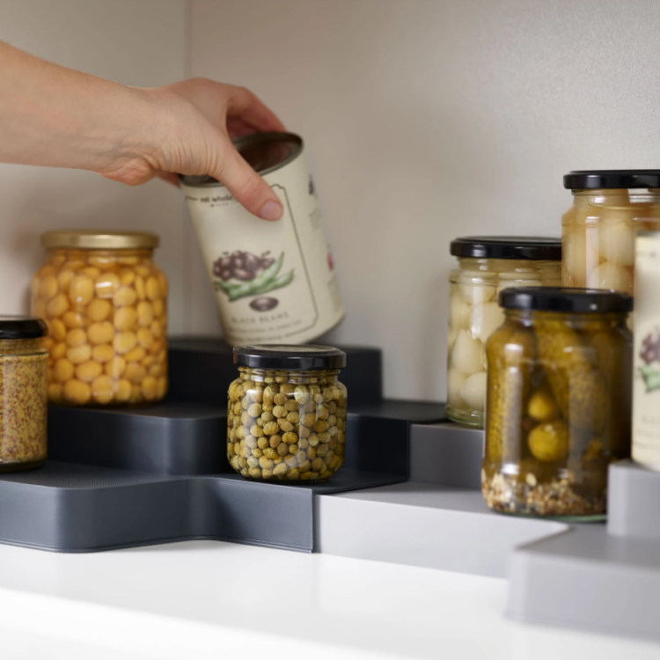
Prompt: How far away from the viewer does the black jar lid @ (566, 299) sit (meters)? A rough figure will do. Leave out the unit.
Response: 0.74

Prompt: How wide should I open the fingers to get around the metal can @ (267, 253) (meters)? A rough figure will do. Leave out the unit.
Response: 0.08

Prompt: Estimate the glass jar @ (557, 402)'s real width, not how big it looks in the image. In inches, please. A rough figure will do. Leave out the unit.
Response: 3

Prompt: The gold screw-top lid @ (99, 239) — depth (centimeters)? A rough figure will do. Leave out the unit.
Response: 93

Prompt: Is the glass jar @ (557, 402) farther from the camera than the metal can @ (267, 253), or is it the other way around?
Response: metal can

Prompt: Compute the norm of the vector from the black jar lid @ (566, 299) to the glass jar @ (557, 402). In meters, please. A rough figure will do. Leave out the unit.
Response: 0.05

